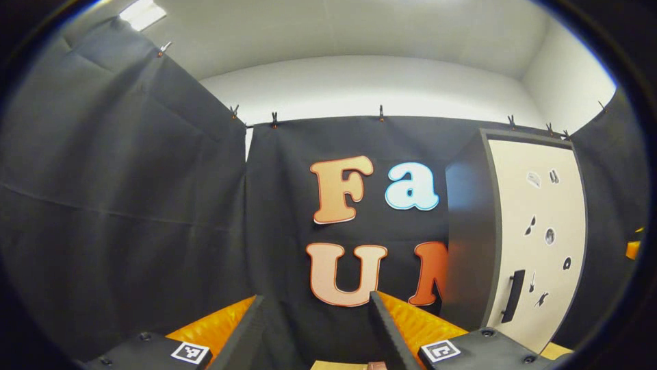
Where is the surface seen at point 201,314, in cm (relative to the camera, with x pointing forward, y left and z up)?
(50.8, 41.3, -47.6)

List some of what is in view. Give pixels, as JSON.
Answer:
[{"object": "cabinet", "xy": [516, 242]}]

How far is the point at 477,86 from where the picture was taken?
166.4 centimetres

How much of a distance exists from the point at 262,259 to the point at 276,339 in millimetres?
465

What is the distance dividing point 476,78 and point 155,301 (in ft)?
9.787

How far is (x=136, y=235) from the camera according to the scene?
36.8 cm

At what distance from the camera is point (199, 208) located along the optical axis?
0.639m

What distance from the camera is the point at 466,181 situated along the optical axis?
1.756ft

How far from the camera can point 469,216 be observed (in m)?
0.508

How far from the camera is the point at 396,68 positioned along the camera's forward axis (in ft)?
5.560

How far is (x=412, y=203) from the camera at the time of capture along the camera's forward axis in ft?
2.814

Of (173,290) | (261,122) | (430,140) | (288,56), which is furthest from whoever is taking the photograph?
(288,56)

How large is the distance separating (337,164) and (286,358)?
1.129m

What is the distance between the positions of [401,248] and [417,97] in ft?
4.767

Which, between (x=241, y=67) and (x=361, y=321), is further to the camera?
(x=241, y=67)

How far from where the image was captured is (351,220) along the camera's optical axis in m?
0.892

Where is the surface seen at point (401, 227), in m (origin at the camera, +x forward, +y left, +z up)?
(0.834, -0.296, -0.189)
